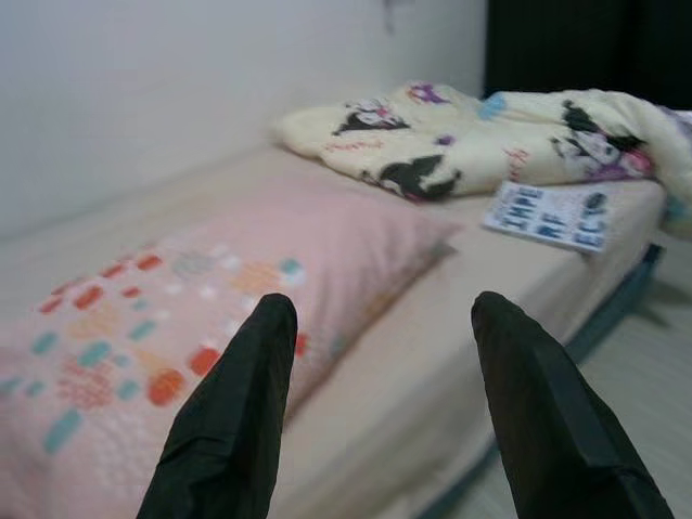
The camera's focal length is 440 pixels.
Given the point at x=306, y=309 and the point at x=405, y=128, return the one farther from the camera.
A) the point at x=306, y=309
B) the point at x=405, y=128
B) the point at x=405, y=128
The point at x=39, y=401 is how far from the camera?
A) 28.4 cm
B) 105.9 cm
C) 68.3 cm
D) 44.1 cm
D) 44.1 cm
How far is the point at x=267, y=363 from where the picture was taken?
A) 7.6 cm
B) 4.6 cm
A) 7.6 cm
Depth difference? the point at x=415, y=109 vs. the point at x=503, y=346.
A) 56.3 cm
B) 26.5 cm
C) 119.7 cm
C) 119.7 cm
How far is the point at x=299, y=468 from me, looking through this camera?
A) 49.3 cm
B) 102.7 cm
A) 49.3 cm
